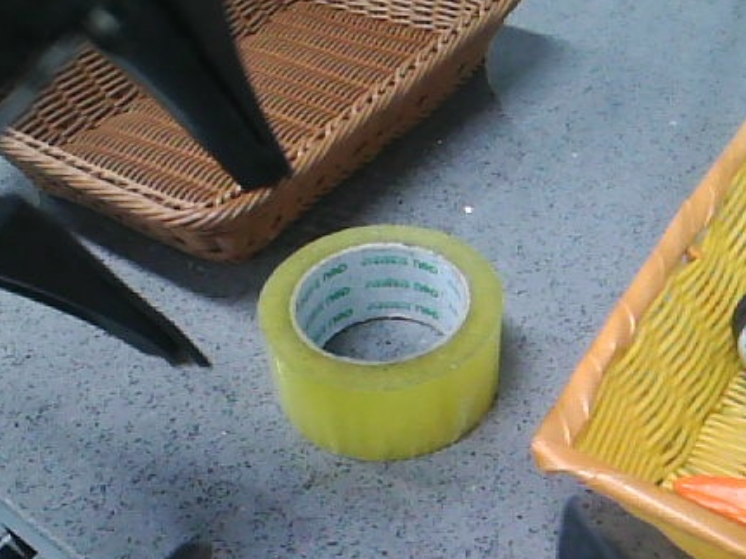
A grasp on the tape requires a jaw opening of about 10 cm.
